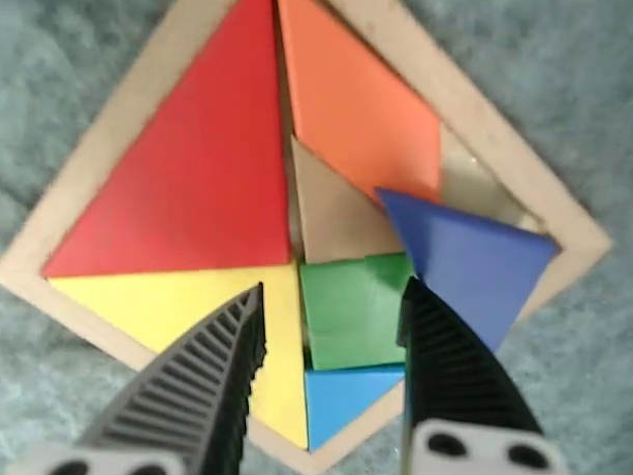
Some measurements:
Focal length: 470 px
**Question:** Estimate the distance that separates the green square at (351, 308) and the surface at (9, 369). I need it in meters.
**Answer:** 0.102

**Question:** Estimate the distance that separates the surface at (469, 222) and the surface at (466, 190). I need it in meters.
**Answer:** 0.008

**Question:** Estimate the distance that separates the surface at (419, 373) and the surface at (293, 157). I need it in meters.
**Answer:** 0.053

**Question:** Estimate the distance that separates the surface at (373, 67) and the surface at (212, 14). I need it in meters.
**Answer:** 0.034

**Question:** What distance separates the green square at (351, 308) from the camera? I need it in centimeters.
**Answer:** 12.3

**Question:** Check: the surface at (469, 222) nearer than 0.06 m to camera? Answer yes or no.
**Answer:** no

